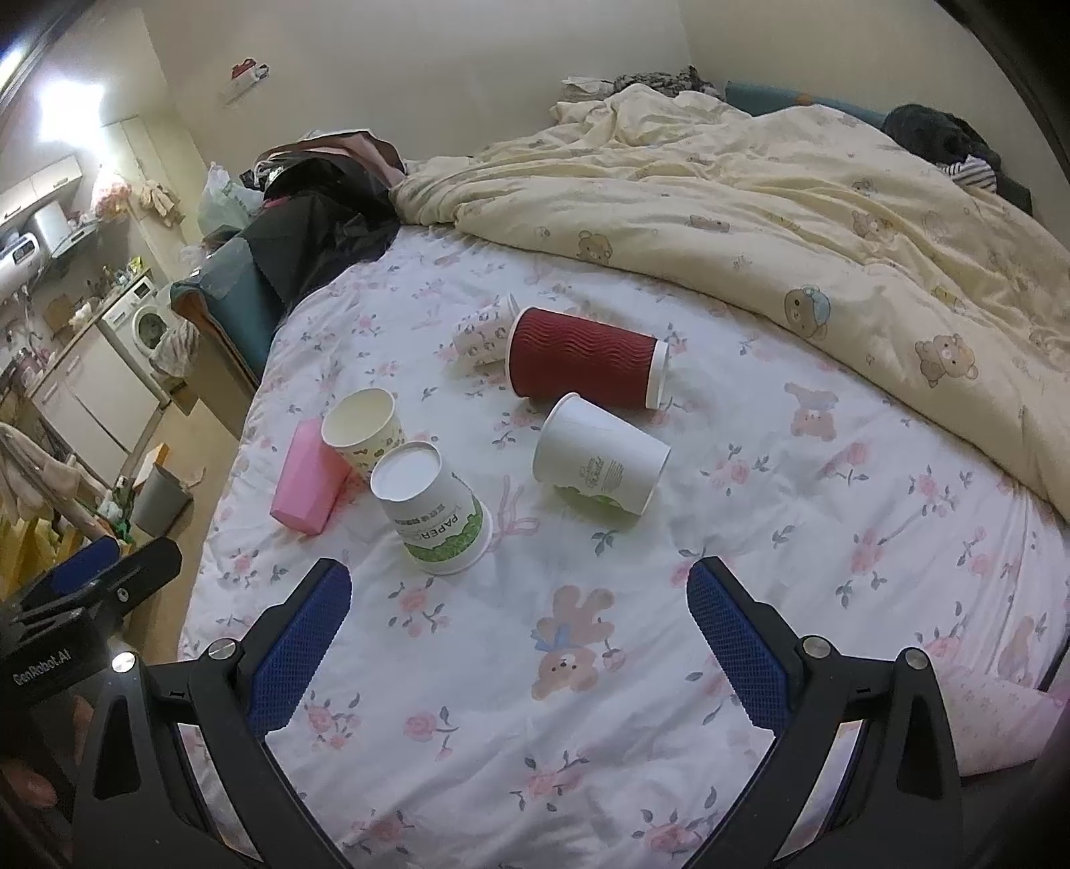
Q: Adding atmospheric haze in post, where far objects fade toward gray, which of the white-and-green cup at (598,462) or the small patterned cup at (480,335) would keep more of its original color?
A: the white-and-green cup
Q: Would it be correct to say the white-and-green cup at (598,462) sits farther from the lens than the small patterned cup at (480,335)?
A: no
Q: Which half of the photo, right or left, would you crop off to get rid of the part of the pink box at (307,485)?
A: left
Q: Drawing a vertical line through the red ribbed cup at (583,367), how many of the patterned cream cup at (366,426) and the red ribbed cup at (583,367) lie strictly to its right in the picture: none or one?
A: none
Q: If the red ribbed cup at (583,367) and the patterned cream cup at (366,426) exchange spots in this image, where does the patterned cream cup at (366,426) sit relative to the red ribbed cup at (583,367), right or left?
A: right
